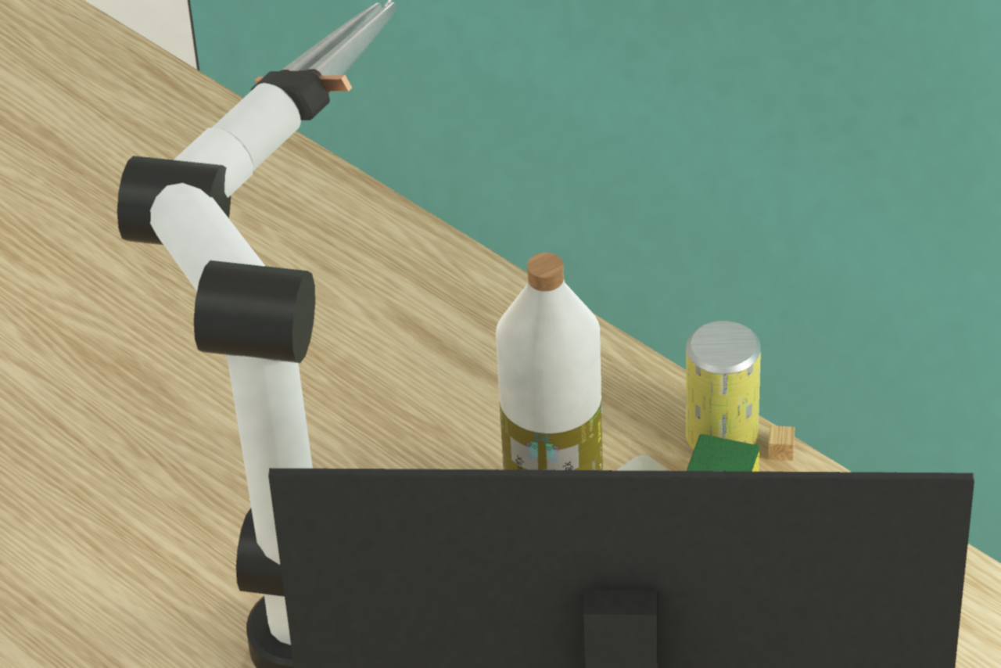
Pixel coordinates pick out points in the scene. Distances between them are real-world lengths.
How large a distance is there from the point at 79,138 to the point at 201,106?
13.0 cm

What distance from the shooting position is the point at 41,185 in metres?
3.134

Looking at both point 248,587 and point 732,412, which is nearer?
point 248,587

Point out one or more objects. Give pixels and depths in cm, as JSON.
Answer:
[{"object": "block", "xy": [781, 443], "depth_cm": 281.4}, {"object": "can", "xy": [722, 382], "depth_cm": 275.4}]

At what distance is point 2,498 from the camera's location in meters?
2.833

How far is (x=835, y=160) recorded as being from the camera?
9.919 feet

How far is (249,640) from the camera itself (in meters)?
2.663

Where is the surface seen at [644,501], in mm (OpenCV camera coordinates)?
(106, 123, 2292)

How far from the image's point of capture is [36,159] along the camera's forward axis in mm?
3163

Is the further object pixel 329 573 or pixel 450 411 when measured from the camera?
pixel 450 411

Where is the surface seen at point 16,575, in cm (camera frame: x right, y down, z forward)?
(-43.1, 21.4, 276.7)

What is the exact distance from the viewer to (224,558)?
2772 millimetres

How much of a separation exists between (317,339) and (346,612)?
605mm

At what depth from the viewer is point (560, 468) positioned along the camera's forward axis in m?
2.684

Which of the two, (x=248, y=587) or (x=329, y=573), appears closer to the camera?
(x=329, y=573)

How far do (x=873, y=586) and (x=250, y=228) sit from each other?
0.947m

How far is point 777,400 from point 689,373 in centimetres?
56.0

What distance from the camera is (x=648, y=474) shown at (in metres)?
2.277
